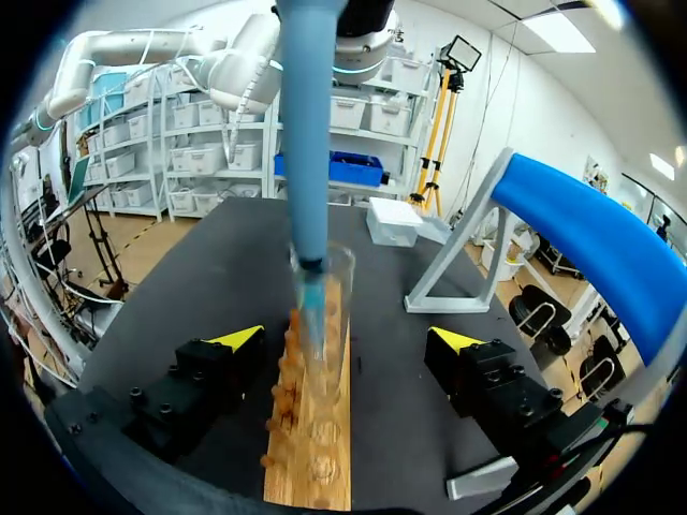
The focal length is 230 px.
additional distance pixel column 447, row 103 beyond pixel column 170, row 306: 1.46 m
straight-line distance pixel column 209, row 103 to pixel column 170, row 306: 1.94 m
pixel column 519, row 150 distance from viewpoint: 1.97 m
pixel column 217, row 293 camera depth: 0.31 m
